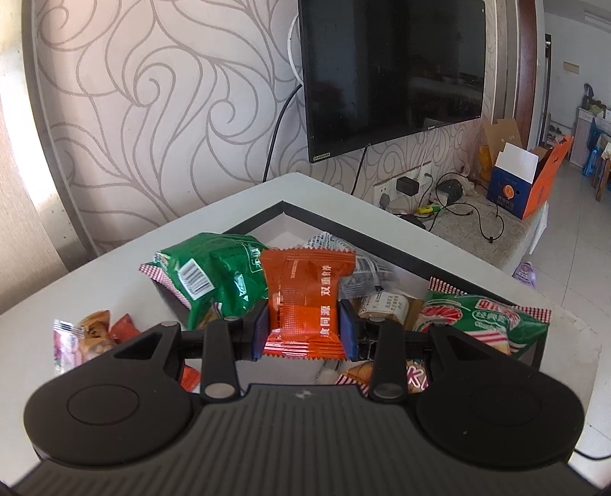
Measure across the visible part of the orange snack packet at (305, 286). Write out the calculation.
Actual span: about 6.0 cm
Edges: (300, 357), (308, 248)
Span in the image = sqrt((308 - 300)^2 + (357 - 248)^2) = 109 px
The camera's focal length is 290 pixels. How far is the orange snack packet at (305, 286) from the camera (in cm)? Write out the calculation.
Distance = focal length * actual span / span in the image = 290 * 6.0 / 109 = 16.0 cm
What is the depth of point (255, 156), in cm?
56.5
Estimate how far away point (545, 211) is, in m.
1.112
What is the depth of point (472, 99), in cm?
86.1
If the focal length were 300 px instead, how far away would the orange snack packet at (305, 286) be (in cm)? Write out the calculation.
Distance = focal length * actual span / span in the image = 300 * 6.0 / 109 = 16.5 cm
